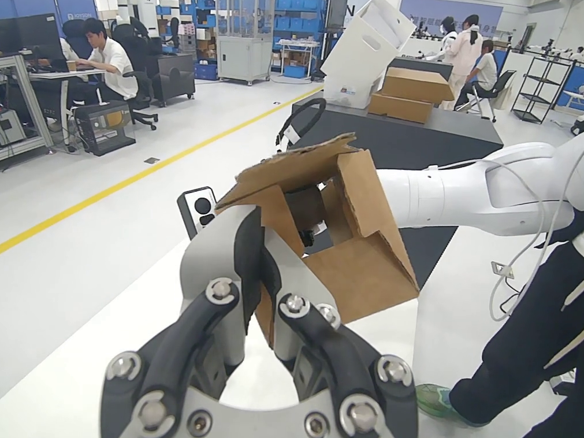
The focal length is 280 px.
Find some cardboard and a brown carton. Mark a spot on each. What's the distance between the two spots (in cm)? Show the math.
Cardboard: pixel (381, 104), depth ≈ 100.3 cm
Brown carton: pixel (415, 85), depth ≈ 93.1 cm
Gap across the image ≈ 9.6 cm
Depth gap = 100.3 - 93.1 = 7.2 cm
Distance = sqrt(gap across the image^2 + depth gap^2) = sqrt(9.6^2 + 7.2^2) = 12.0 cm
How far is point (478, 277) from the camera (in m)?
1.65
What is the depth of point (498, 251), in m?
1.84
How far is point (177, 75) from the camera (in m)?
4.12
